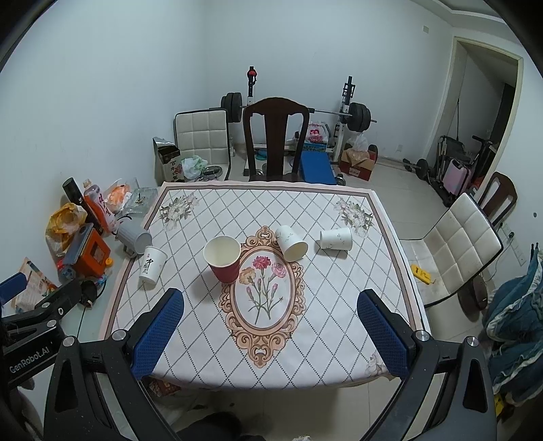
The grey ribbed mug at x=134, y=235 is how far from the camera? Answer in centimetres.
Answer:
Around 54.1 cm
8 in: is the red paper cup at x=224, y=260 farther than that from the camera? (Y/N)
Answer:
Y
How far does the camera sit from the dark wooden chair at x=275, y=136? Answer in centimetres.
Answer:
Around 129.5 cm
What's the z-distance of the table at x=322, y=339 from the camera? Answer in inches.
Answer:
Around 17.6 in
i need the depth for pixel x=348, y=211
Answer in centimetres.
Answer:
Around 75.2 cm
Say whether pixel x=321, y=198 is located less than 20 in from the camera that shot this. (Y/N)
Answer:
N
